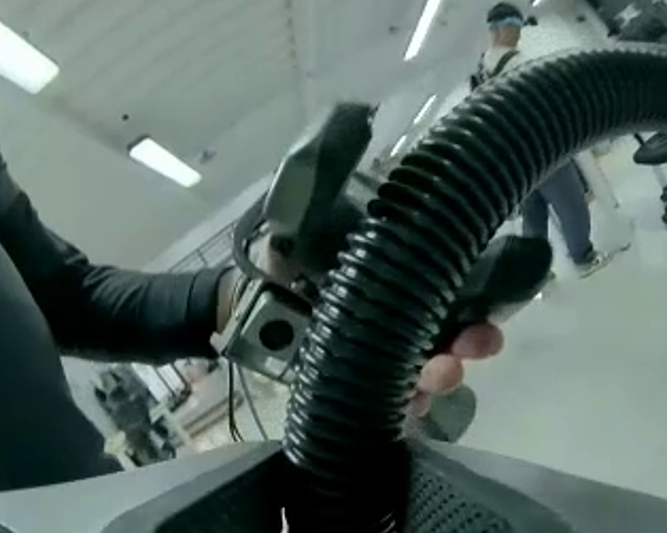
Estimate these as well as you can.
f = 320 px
> Could you tell me how far apart point (636, 215) and point (576, 455) really are in m? Format: JSON
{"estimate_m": 1.94}
> Distance of point (481, 402) from the lens in m? Format: JSON
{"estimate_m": 1.40}
> What is the distance between the camera and point (187, 5) in m? Format: JSON
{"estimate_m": 1.73}
> How far is point (145, 440) away from point (481, 402) in m? Format: JSON
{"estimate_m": 2.66}
> Farther one, point (253, 92) or point (145, 440)? Format: JSON
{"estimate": "point (253, 92)"}
> How far away does point (636, 215) sit from the point where this was shot in m? Format: JSON
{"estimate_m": 1.78}
> Which of point (576, 455) and point (553, 345) is at the front, depth-wise? Format: JSON
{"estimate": "point (576, 455)"}
